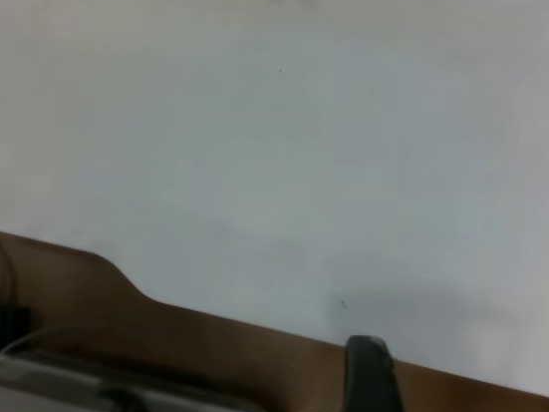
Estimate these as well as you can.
What's the z-distance of the spot at (x=227, y=291) from the camera?
[1] 468 mm
[2] 1748 mm
[3] 726 mm
[4] 1127 mm
=> [1]
Estimate depth: the spot at (x=508, y=96).
[1] 846 mm
[2] 1514 mm
[3] 473 mm
=> [3]
How far does the spot at (x=106, y=25) sit from the spot at (x=88, y=134)?
[1] 178 mm
[2] 126 mm
[3] 63 mm
[4] 89 mm
=> [4]
What distance separates the spot at (x=459, y=288) from the spot at (x=414, y=254)?
[1] 23 mm
[2] 75 mm
[3] 41 mm
[4] 137 mm
=> [3]
Estimate the distance that separates the spot at (x=417, y=268) and the spot at (x=227, y=291).
[1] 637 mm
[2] 239 mm
[3] 391 mm
[4] 147 mm
=> [4]
The spot at (x=106, y=25) is how far from the camera?
[1] 335 mm
[2] 714 mm
[3] 489 mm
[4] 1043 mm
=> [3]
What's the camera depth reading for the spot at (x=459, y=288)?
[1] 235 mm
[2] 462 mm
=> [2]
What is the distance between the camera and the spot at (x=88, y=134)?
[1] 838 mm
[2] 483 mm
=> [2]
